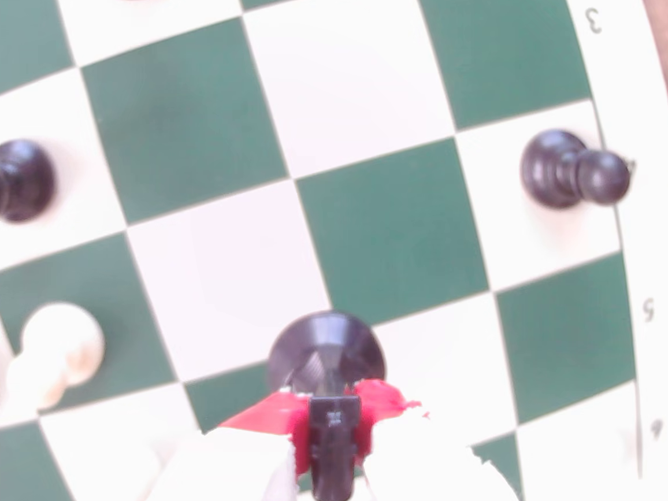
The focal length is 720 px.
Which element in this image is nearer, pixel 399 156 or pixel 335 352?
pixel 335 352

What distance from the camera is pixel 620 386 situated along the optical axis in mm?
176

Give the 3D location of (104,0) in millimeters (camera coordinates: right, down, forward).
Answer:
(-49, -55, 141)

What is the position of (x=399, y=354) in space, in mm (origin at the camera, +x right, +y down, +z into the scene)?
(15, 24, 166)

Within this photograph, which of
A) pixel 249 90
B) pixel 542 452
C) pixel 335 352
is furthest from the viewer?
pixel 542 452

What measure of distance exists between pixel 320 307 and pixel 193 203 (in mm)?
37

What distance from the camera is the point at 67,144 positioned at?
14.6 centimetres

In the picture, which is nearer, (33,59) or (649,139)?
(33,59)

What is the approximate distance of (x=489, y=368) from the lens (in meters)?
0.169

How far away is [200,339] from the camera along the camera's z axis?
15.9 centimetres

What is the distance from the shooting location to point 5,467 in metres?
0.160

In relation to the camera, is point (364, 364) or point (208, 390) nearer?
point (364, 364)

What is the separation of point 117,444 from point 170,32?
9.8 centimetres

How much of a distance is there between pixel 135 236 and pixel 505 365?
0.306ft

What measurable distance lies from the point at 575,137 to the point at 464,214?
3.3 centimetres

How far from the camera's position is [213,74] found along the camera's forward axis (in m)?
0.147

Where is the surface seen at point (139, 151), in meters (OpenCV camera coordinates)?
(-0.042, -0.022, 0.149)

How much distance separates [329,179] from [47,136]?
0.063 metres

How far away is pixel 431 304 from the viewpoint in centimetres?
16.4

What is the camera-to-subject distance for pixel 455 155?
158 millimetres

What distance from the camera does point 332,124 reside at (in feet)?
0.501

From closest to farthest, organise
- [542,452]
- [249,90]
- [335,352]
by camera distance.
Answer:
[335,352] < [249,90] < [542,452]

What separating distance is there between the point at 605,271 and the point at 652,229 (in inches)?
0.70
